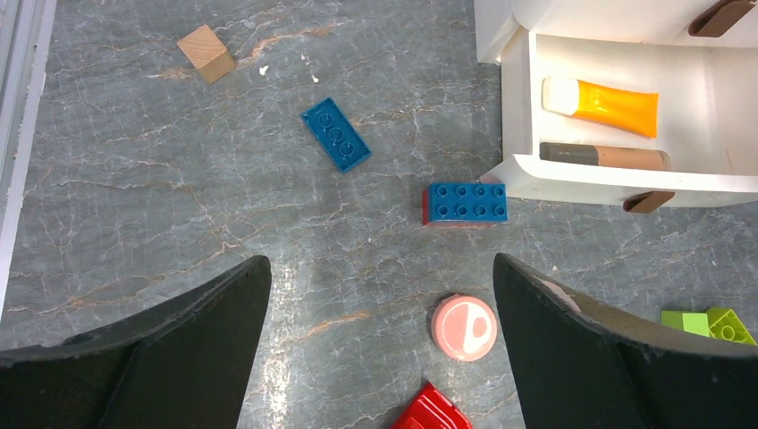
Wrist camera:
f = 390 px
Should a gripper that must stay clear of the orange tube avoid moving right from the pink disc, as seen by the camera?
yes
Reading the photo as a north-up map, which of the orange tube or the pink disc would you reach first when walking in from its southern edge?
the pink disc
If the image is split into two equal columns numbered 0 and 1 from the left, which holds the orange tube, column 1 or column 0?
column 1
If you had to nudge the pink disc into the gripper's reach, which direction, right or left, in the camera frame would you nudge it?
left
